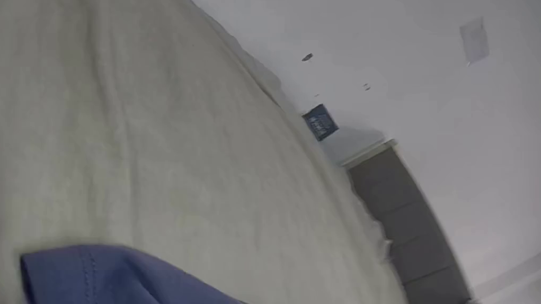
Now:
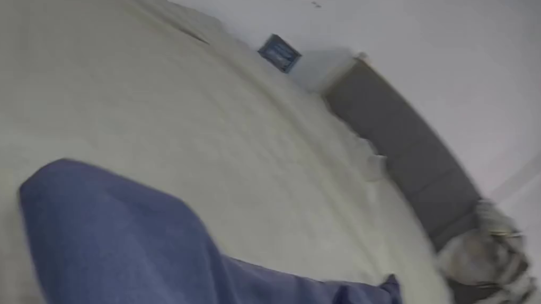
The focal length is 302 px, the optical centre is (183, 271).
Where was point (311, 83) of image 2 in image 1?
[339, 157]
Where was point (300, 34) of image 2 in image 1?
[343, 109]
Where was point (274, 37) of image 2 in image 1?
[320, 106]
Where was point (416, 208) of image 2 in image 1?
[408, 295]
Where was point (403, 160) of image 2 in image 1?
[407, 248]
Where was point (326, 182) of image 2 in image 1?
[352, 261]
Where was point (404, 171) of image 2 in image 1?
[405, 259]
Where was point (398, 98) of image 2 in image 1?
[415, 191]
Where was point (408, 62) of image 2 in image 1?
[431, 157]
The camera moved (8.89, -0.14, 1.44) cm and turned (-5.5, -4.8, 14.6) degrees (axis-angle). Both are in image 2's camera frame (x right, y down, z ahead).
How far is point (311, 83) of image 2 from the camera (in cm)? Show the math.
Same point in image 1: (339, 157)
Lens distortion: too large to triangulate
Depth ≈ 114.1 cm
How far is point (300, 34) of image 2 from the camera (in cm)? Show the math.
Same point in image 1: (343, 109)
Lens distortion: too large to triangulate
Depth ≈ 90.8 cm
